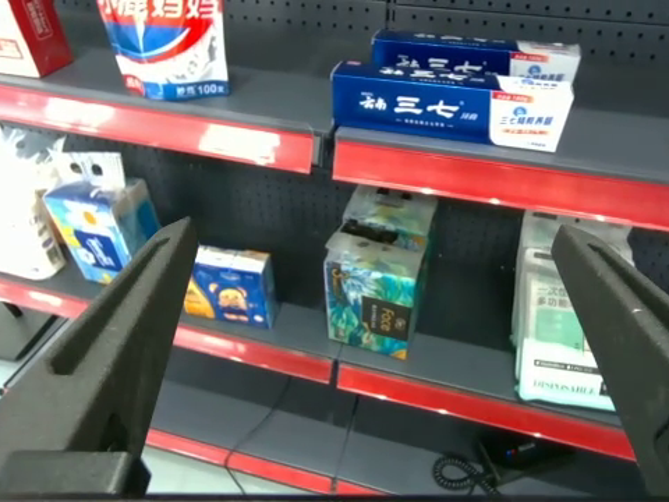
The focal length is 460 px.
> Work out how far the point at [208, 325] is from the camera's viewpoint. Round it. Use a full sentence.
Along the camera's viewing axis, the point at [208, 325] is 31 inches out.
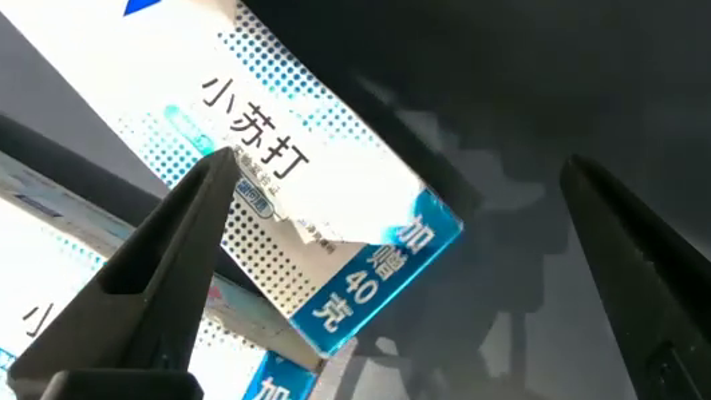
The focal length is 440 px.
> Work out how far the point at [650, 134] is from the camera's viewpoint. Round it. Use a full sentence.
Along the camera's viewing axis, the point at [650, 134] is 6 inches out.
